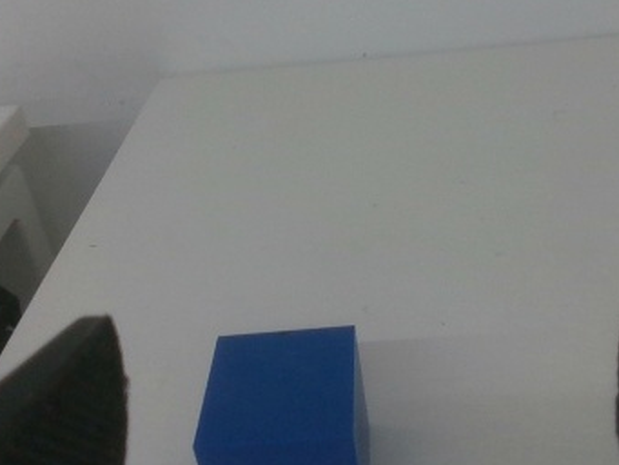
In the wrist camera image, what side-to-side and up-down translation aligns the tool tip with the small deep-blue cube (millimeters)? Count right and down as positive.
[-24, 102]
Along the gripper's pointing direction, how far is the fingertip plane from the small deep-blue cube (millimeters)?
111
